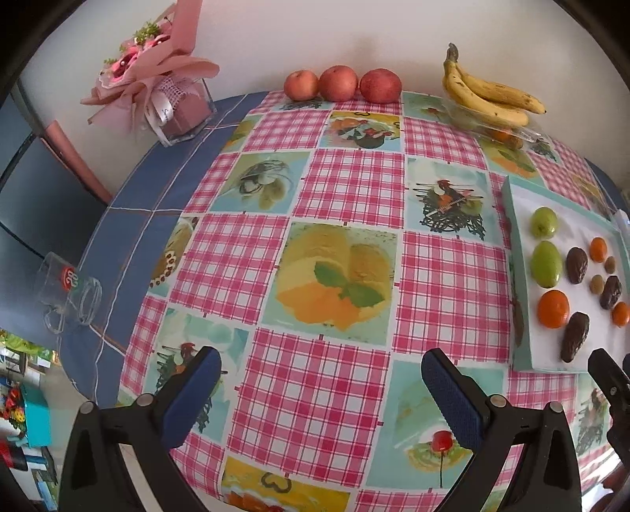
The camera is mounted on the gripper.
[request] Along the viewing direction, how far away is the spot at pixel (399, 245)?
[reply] 22.4 cm.
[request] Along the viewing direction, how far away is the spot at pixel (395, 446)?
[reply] 15.1 cm.
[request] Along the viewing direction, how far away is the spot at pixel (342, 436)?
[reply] 16.0 cm.
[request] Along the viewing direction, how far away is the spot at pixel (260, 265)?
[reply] 23.6 cm.
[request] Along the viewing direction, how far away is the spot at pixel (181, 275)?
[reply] 24.6 cm.
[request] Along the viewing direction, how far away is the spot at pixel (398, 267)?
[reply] 21.5 cm.
